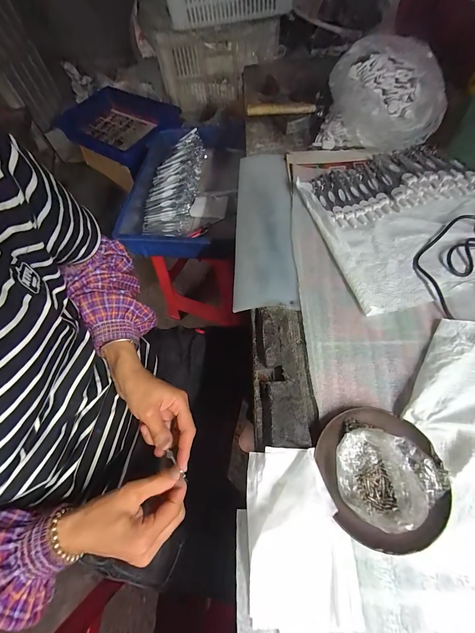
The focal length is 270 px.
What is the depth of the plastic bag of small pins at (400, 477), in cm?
24.8
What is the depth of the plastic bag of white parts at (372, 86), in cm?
48.1
